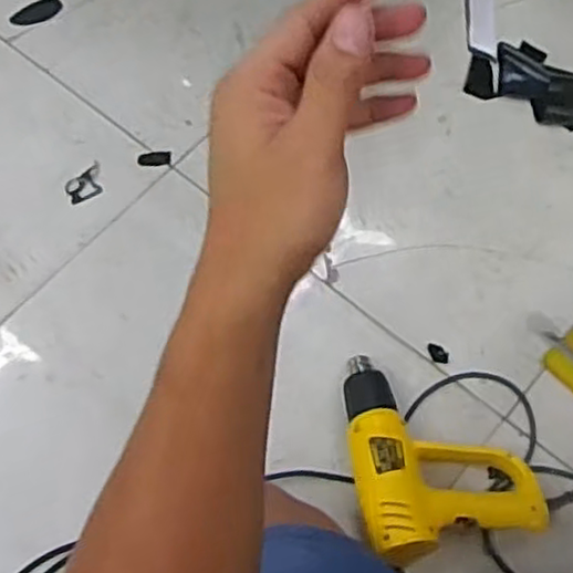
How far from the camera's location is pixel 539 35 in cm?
123.9

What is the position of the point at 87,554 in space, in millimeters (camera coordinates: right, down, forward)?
(-91, 123, 360)

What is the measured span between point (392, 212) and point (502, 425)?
13.08 inches

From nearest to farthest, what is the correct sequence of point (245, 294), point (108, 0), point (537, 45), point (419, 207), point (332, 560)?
point (245, 294), point (332, 560), point (419, 207), point (537, 45), point (108, 0)

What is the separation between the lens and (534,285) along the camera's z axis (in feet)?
3.41

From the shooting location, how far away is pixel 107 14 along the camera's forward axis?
4.434 ft

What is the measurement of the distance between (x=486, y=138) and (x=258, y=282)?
0.90m

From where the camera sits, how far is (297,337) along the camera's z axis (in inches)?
39.70

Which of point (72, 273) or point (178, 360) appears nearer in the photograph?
point (178, 360)

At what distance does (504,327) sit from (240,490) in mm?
719

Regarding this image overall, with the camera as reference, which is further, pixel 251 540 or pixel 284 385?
pixel 284 385

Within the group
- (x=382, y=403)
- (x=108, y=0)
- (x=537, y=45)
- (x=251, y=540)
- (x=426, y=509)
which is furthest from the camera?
(x=108, y=0)

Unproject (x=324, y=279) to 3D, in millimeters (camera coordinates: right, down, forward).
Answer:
(52, -10, 1046)

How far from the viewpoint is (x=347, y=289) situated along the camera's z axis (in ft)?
3.42

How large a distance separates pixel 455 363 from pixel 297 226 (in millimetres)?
727

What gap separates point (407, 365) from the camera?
99.9 centimetres

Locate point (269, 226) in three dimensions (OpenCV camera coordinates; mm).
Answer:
(-7, -25, 319)

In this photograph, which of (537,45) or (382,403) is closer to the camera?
(382,403)

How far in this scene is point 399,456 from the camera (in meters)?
0.88

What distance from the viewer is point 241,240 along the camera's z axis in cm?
32.4

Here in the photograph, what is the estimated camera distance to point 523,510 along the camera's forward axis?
857 mm

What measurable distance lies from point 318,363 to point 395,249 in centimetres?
20.2

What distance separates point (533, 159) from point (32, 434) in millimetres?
813
